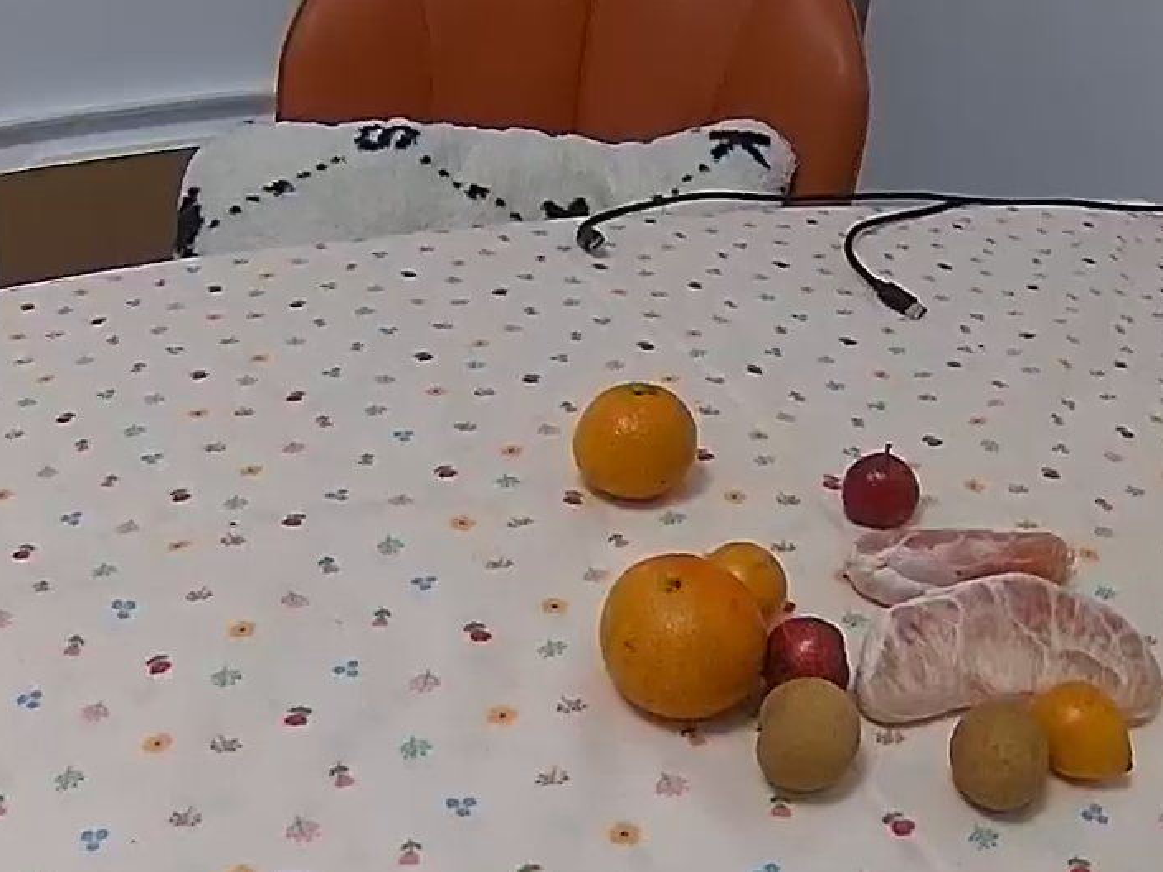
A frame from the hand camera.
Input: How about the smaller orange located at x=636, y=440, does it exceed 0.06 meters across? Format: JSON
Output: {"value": false}
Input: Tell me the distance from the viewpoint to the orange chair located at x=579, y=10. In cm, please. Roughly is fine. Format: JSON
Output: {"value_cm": 95}
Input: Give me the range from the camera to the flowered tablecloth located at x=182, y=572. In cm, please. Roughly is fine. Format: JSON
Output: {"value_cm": 34}
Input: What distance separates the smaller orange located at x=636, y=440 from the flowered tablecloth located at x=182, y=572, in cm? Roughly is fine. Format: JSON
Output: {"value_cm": 15}
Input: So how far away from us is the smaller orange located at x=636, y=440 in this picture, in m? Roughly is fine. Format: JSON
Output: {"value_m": 0.38}
